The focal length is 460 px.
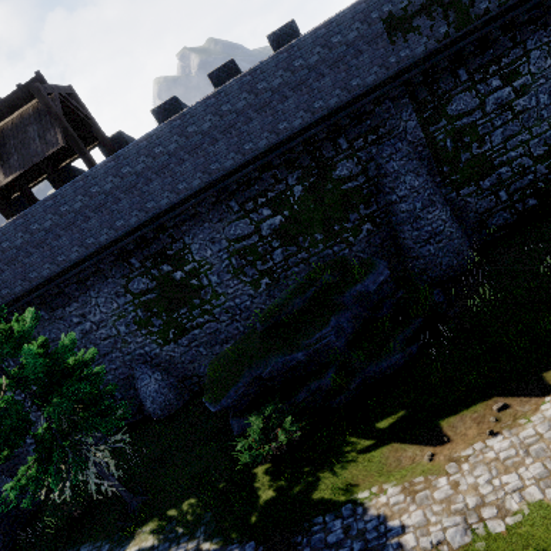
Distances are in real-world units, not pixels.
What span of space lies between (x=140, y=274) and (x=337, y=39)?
39.5ft

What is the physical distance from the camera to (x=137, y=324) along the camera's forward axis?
21472 mm

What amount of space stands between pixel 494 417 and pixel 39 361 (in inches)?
485

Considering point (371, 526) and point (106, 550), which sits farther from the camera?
point (106, 550)

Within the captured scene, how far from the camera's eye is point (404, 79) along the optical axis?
17207 mm

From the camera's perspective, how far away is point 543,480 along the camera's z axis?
8555mm

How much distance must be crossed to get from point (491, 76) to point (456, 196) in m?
4.42

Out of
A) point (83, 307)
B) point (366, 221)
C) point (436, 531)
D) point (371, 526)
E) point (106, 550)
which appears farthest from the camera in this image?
point (83, 307)

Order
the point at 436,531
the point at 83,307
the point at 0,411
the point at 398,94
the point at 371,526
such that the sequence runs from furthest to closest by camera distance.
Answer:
the point at 83,307 → the point at 398,94 → the point at 0,411 → the point at 371,526 → the point at 436,531

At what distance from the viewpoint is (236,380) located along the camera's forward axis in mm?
15927

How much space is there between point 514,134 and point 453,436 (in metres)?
12.9

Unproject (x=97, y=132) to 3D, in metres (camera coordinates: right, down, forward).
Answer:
(-7.64, -6.10, 21.84)

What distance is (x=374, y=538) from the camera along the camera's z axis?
31.1 feet

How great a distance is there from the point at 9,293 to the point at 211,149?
423 inches

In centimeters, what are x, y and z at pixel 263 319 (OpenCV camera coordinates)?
(-37, 167, 1666)

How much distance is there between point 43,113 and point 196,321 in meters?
10.0

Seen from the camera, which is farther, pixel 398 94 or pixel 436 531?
pixel 398 94

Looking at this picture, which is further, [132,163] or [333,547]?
[132,163]

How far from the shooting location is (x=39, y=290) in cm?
2068

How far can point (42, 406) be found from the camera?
13.6m

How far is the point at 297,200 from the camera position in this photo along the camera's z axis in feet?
63.2

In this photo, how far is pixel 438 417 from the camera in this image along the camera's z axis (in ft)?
39.1

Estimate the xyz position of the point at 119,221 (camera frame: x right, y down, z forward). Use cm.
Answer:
(-613, -199, 1937)
